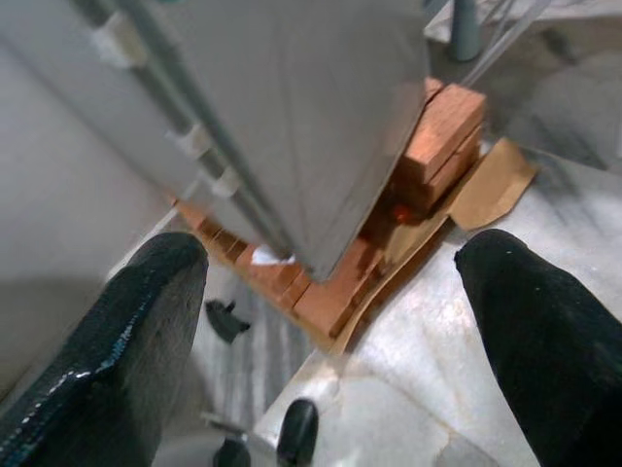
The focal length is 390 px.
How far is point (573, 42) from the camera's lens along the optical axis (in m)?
1.017

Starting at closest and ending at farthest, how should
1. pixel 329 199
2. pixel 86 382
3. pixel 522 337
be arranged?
pixel 86 382 < pixel 522 337 < pixel 329 199

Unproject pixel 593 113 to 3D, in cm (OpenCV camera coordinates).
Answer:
(65.1, -27.0, 90.5)

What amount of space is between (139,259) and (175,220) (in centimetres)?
98.4

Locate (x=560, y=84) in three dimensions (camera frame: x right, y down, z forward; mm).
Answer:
(613, -360, 965)

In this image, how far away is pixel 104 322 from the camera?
0.209 feet

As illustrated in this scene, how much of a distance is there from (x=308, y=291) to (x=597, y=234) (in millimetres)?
586

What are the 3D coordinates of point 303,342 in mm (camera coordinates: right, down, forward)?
(-17, 239, 837)

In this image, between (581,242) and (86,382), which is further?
(581,242)

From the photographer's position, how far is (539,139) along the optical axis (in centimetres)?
91.1

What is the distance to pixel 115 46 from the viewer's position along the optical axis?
32.4cm

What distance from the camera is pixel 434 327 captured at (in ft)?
2.526

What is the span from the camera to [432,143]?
749 millimetres

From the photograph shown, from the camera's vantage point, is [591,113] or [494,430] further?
[591,113]

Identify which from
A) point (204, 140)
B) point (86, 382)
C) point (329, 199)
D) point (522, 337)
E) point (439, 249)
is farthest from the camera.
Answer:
point (439, 249)

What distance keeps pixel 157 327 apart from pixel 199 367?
89.6cm

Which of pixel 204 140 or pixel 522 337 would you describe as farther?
pixel 204 140

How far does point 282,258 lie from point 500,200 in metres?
0.483

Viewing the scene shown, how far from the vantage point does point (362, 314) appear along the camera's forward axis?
2.678ft

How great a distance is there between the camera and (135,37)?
1.079 feet

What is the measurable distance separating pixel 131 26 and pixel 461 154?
671mm

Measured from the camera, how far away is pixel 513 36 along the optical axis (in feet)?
2.409

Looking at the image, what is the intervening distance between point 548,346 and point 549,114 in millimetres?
1056
